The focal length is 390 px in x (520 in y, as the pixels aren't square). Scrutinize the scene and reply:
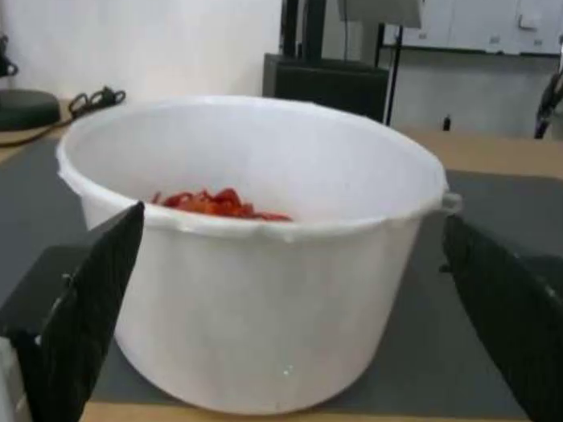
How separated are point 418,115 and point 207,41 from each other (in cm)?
252.3

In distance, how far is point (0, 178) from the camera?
1.344 feet

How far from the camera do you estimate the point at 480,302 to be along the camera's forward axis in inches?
4.36

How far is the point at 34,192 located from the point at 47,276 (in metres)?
0.366

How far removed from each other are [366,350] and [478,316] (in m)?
0.114

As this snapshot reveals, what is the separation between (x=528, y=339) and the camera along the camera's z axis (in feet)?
0.308

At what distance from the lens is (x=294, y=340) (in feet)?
0.621

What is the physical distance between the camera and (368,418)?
22.0cm

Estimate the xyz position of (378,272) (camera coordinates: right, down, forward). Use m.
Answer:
(0.046, 0.022, 0.188)

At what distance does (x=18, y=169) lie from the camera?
0.437 meters

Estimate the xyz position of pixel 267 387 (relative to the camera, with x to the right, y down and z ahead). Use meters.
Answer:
(-0.007, 0.069, 0.200)

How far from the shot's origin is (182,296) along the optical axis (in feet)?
0.583

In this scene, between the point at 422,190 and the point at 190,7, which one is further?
the point at 190,7

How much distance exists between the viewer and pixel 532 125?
305.0cm

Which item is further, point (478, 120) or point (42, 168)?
point (478, 120)

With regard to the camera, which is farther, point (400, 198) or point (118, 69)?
point (118, 69)

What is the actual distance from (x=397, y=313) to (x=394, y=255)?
4.67 inches

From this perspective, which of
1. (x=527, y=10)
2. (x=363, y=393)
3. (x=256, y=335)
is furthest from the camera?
(x=527, y=10)

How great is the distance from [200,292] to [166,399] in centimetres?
7.3

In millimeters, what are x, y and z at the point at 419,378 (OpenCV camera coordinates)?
(86, 78, 243)

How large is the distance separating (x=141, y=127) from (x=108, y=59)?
53.4 centimetres

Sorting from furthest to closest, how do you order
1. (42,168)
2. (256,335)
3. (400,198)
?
(42,168) → (400,198) → (256,335)

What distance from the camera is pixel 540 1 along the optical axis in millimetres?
2660
